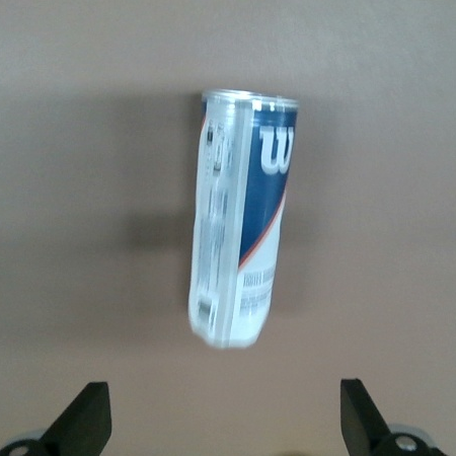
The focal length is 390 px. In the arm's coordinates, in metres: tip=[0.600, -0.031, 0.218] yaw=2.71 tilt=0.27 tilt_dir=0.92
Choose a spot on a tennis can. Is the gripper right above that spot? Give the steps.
Tennis can: at (240, 221)
Going straight down, the gripper lands at: (246, 248)
Error right in the picture: about -0.005 m
Error up in the picture: about 0.022 m
Picture right, in the arm's axes = (cos(yaw), sin(yaw)) = (cos(2.71), sin(2.71)) = (-0.908, 0.418)
Picture up, in the arm's axes = (-sin(yaw), cos(yaw)) = (-0.418, -0.908)
Move = error right * picture right + error up * picture up = -0.005 * (-0.908, 0.418) + 0.022 * (-0.418, -0.908) = (-0.005, -0.022) m
New position = tip + move = (0.600, -0.031) + (-0.005, -0.022) = (0.595, -0.053) m
Distance to move = sqrt((-0.005)^2 + (-0.022)^2) = 0.023 m
Lined up (within 0.02 m)? 0.023 >= 0.02, so no
